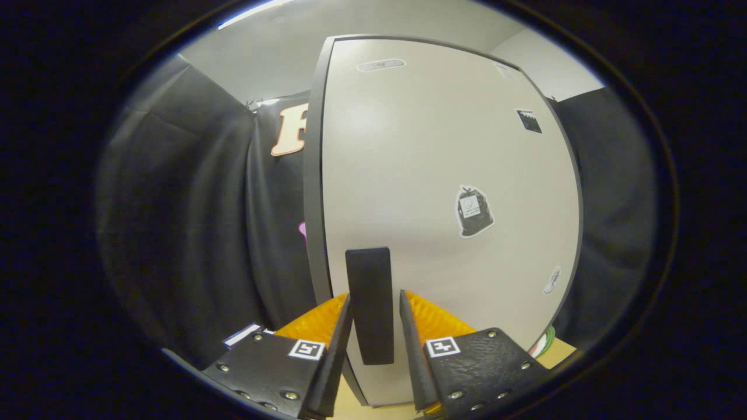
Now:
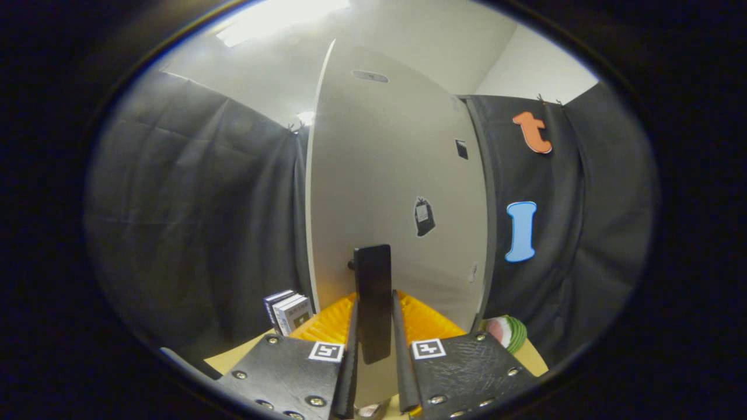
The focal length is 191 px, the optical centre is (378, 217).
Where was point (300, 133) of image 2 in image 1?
[260, 113]
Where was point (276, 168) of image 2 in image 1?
[224, 153]
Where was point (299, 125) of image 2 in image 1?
[259, 102]
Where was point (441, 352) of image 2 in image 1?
on the gripper
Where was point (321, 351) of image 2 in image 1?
on the gripper
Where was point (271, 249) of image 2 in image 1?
[219, 264]
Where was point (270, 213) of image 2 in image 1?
[214, 213]
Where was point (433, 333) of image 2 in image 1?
on the gripper
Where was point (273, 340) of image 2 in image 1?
on the gripper
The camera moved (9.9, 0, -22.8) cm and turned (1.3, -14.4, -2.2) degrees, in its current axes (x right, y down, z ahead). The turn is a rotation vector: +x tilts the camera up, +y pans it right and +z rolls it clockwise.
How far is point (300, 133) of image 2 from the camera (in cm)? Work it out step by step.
Match in image 1: (260, 113)
Lens distortion: too large to triangulate
Depth by eye ~ 105.1 cm
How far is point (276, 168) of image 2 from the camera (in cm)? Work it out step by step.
Match in image 1: (224, 153)
Lens distortion: too large to triangulate
Depth by eye ~ 91.2 cm
